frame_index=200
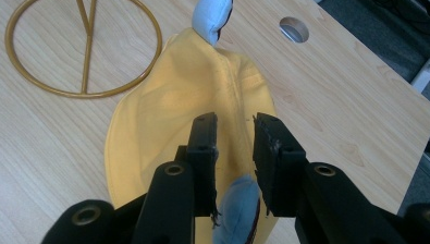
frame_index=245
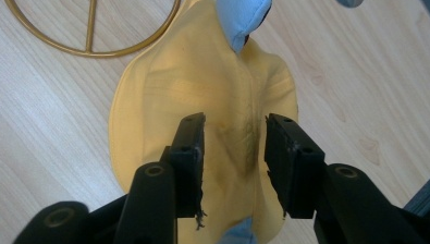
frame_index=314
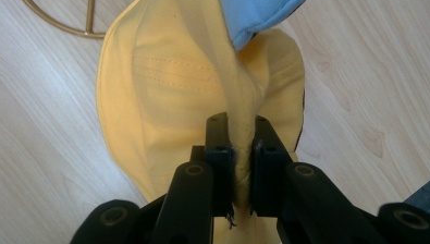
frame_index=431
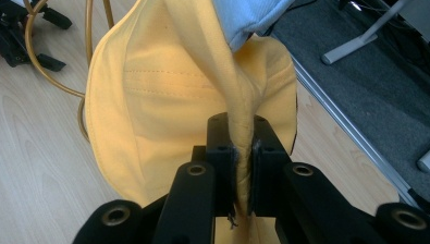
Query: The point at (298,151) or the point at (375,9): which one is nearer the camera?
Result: the point at (298,151)
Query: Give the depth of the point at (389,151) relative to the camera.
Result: 120.5 cm
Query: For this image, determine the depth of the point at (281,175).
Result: 7.4 cm
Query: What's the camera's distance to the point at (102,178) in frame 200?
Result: 21.9 cm
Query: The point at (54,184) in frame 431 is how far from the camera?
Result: 33.1 cm
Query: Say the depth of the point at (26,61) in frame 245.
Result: 20.7 cm
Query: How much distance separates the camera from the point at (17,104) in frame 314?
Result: 21.6 cm
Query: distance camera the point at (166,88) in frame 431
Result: 13.7 cm
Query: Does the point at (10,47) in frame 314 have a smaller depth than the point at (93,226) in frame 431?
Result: no
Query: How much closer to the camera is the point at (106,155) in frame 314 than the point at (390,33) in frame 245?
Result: 6.7 cm
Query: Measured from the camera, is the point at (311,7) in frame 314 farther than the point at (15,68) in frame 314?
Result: yes
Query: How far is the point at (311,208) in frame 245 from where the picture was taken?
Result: 7.6 cm
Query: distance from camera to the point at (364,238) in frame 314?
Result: 4.8 cm
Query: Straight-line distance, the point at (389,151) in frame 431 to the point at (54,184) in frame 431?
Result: 141.6 cm
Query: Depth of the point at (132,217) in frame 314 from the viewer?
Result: 5.7 cm
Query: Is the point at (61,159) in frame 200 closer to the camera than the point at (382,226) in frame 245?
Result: no
